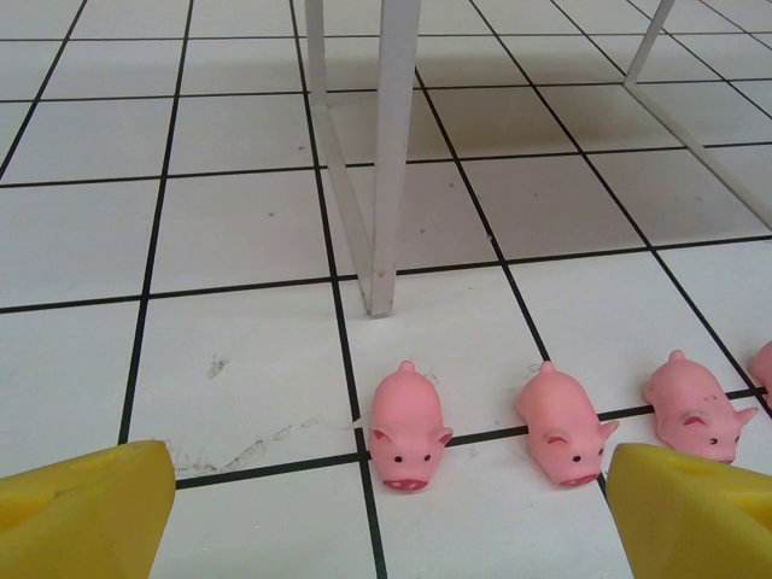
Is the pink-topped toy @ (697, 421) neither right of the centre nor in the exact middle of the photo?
No
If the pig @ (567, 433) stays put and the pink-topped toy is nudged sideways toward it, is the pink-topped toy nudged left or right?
Left
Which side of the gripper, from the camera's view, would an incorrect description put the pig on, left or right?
Left
